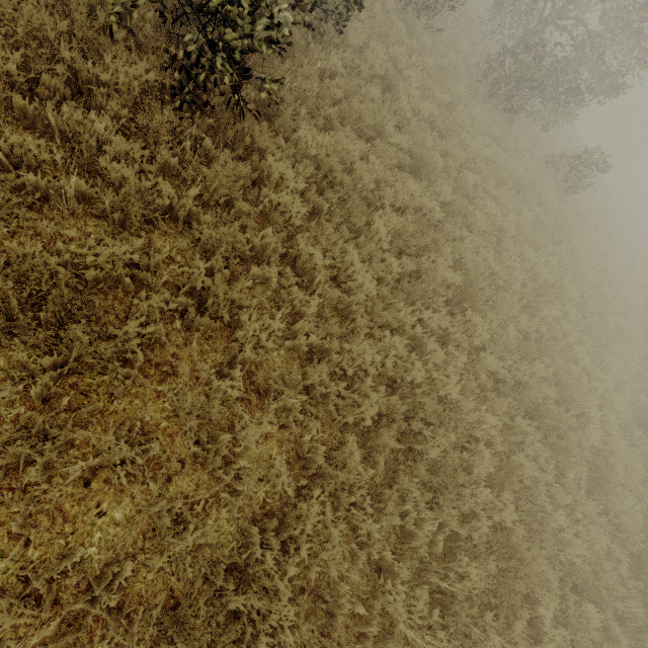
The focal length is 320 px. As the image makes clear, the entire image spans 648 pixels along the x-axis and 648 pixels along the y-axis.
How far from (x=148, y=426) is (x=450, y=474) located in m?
3.86

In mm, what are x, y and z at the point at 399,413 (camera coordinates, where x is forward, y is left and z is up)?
(4598, -1070, -1272)

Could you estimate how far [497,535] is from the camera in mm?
4871

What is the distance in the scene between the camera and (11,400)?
2.64 m

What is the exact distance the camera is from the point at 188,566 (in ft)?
9.53

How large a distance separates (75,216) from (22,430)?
7.01 ft

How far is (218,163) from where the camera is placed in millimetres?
4172

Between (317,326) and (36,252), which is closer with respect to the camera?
(36,252)

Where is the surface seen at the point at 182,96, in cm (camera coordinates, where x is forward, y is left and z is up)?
(427, 186, 300)

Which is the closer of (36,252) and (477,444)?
(36,252)

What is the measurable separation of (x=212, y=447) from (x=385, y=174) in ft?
18.9

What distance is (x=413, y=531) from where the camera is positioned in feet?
13.6

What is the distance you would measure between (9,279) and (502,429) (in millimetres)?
7336

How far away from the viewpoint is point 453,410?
524 cm

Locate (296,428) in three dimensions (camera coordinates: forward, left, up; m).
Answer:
(3.75, 0.32, -1.21)

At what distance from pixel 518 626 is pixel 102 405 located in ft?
18.3

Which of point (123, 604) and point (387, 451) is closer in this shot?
point (123, 604)

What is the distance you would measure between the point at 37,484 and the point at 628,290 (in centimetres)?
2392

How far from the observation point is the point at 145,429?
10.1ft

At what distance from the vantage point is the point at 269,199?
486 cm

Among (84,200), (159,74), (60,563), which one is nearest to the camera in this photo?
(60,563)

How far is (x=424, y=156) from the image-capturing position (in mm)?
7758

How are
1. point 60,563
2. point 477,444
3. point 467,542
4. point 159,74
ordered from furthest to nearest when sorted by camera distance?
point 477,444 > point 467,542 > point 159,74 > point 60,563
